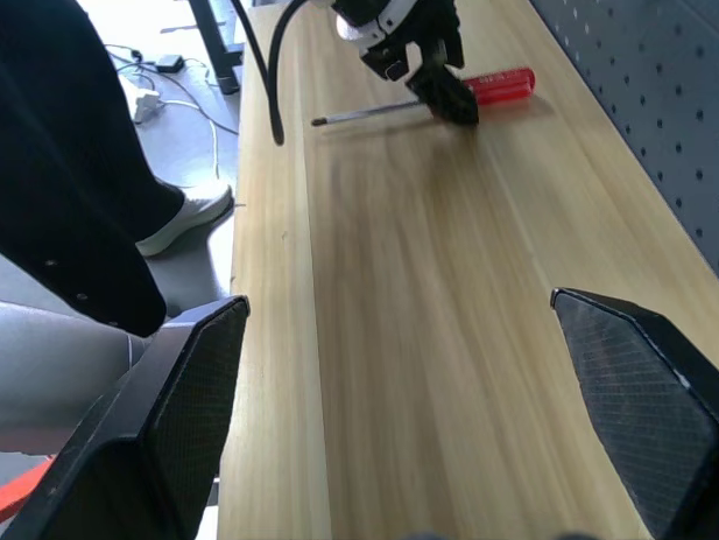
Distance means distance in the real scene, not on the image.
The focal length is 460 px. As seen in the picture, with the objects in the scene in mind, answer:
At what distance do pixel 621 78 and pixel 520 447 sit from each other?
0.265 metres

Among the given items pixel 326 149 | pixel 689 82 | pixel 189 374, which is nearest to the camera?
pixel 189 374

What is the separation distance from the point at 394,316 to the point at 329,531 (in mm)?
117

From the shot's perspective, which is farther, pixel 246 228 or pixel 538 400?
pixel 246 228

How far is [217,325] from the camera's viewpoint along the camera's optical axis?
0.085 meters

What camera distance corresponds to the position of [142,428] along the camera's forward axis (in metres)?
0.060

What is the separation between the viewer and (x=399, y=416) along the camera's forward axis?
240mm

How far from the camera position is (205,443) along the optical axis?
0.250ft

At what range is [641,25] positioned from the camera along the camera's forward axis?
0.293 m

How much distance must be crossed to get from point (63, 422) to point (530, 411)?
0.972ft

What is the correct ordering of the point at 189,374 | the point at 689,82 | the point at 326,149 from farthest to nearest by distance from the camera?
the point at 326,149, the point at 689,82, the point at 189,374

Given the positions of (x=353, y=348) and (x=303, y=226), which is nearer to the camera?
(x=353, y=348)

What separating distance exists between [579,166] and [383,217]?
0.473 feet

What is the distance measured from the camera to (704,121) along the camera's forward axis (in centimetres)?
25.6

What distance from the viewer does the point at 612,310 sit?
3.27 inches

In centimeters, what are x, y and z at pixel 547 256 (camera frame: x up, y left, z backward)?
(0.9, -11.6, -28.5)

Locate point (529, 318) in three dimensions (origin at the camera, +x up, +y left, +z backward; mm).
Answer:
(-28, -97, -263)

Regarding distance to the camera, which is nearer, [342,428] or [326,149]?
[342,428]

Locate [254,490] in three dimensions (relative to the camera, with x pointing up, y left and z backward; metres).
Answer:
(-0.110, 0.052, -0.227)

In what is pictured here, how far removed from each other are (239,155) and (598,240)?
0.875 feet

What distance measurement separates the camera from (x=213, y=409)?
0.265 ft

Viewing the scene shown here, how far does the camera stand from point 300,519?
21.9cm

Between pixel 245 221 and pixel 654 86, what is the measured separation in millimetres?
283
